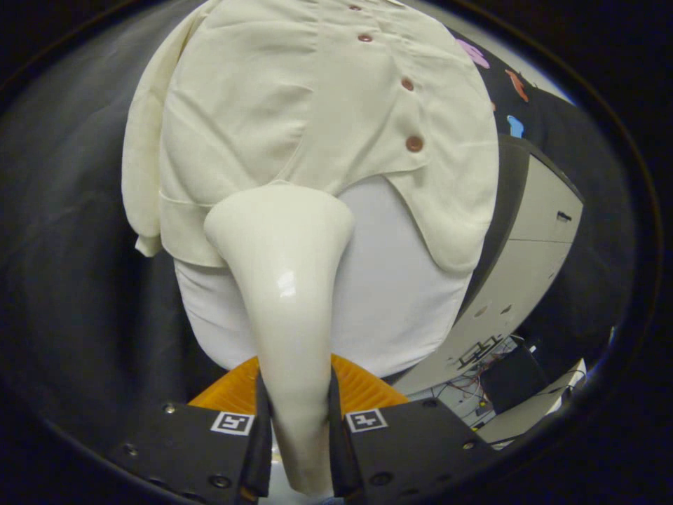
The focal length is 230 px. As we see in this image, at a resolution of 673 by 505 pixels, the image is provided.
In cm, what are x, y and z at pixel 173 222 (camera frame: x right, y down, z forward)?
(-13.6, -3.1, 15.7)

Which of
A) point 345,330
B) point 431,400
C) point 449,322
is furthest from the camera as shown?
point 449,322

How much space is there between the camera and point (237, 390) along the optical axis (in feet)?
0.28

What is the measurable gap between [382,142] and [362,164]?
1.17 inches

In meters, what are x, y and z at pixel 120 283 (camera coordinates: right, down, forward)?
(-0.320, 0.050, 0.226)

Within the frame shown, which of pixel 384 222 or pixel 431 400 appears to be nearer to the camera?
pixel 431 400

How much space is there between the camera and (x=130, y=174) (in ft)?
0.46

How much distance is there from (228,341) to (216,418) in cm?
18.6

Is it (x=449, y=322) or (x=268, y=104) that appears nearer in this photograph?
(x=268, y=104)

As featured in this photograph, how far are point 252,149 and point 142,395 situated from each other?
0.58m

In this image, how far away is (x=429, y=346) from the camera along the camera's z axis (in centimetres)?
26.2

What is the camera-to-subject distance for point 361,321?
230 millimetres

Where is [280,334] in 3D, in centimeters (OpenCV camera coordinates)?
(-2.5, 4.4, 9.8)

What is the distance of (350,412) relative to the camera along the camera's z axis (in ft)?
0.24

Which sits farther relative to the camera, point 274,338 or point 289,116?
point 289,116

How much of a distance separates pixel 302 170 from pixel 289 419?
18.6 cm

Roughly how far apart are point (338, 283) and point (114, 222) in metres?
0.31

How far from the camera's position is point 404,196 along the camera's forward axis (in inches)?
7.54

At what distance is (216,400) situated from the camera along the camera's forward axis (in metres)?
0.07

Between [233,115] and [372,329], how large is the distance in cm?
26.8

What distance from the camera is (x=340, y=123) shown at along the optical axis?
15.5 centimetres

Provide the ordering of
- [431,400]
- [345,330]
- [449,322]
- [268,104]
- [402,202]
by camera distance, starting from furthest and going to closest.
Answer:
[449,322] → [345,330] → [402,202] → [268,104] → [431,400]

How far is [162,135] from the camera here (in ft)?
0.41
